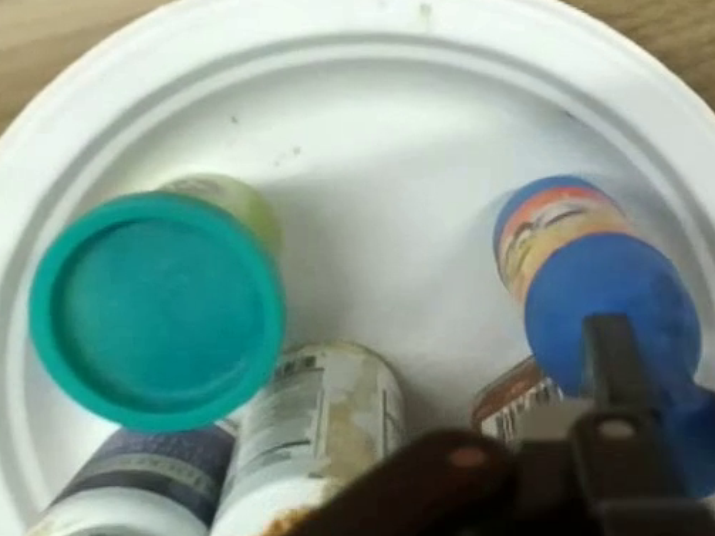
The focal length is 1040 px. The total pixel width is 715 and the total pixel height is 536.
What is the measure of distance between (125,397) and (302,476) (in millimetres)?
44

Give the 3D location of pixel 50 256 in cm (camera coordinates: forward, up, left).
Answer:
(21.9, 0.2, 6.1)

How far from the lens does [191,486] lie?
24.0 centimetres

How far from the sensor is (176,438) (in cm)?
26.2

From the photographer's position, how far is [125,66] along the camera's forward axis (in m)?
0.242

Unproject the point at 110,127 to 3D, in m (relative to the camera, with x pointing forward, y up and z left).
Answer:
(0.247, 0.032, 0.056)

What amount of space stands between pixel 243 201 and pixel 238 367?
45 millimetres

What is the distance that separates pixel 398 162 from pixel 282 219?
3.3cm

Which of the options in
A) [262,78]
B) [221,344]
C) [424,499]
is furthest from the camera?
[262,78]

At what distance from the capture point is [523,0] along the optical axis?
0.230 meters

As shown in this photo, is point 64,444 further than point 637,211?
Yes

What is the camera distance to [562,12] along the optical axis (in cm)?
23.1

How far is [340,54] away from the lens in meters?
0.243

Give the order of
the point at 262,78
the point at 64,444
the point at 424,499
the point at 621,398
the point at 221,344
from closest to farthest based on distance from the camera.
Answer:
the point at 424,499, the point at 621,398, the point at 221,344, the point at 262,78, the point at 64,444

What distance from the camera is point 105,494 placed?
9.08 inches

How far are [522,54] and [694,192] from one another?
5.3 centimetres

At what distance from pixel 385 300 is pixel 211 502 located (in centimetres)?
6.9

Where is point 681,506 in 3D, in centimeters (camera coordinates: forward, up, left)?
(10.1, -2.4, -3.2)

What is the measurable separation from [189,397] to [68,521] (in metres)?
0.034

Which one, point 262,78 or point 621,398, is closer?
point 621,398

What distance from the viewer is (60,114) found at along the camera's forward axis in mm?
247

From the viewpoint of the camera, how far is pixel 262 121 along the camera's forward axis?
0.261 meters

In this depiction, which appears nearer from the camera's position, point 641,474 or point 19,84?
point 641,474
